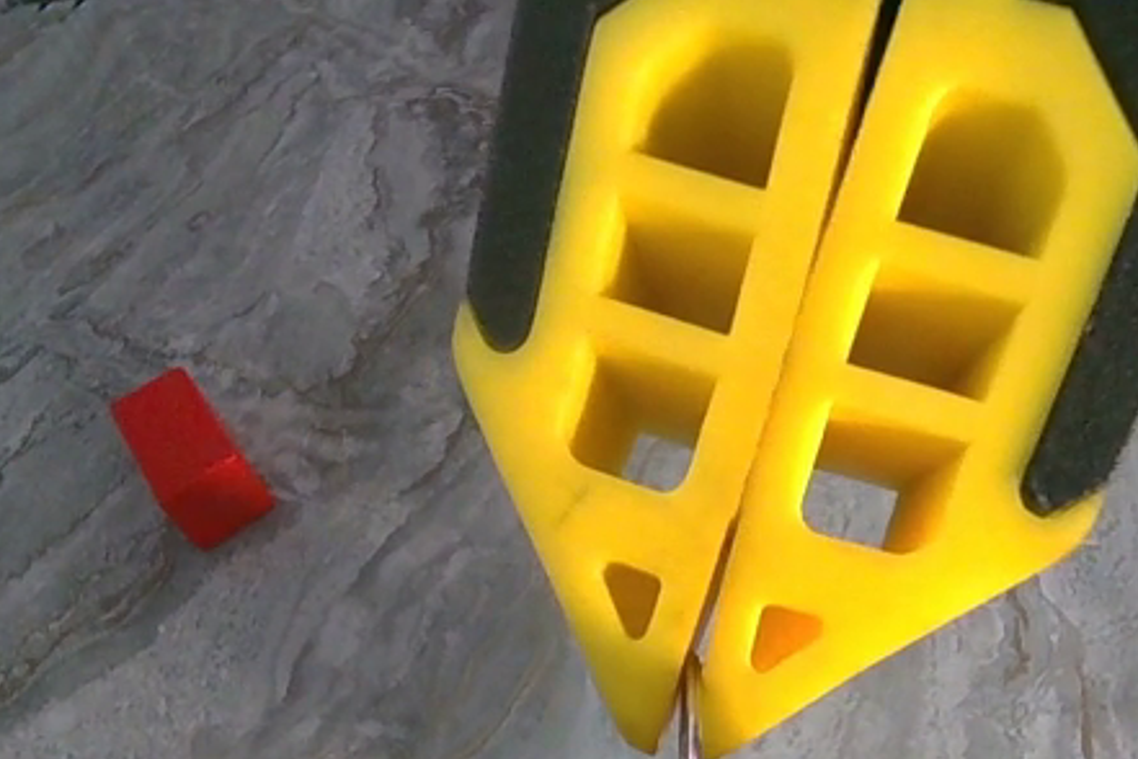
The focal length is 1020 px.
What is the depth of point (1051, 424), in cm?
7.2
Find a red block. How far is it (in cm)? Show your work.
Position in the image: (202, 481)
Edge pixels: (149, 484), (226, 433)
Span in the image = sqrt((226 - 149)^2 + (484 - 433)^2) = 92 px
Real span ≈ 3.0 cm
Depth = focal length * real span / span in the image = 1020 * 3.0 / 92 = 33.3 cm
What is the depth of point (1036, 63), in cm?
6.9
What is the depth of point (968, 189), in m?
0.081
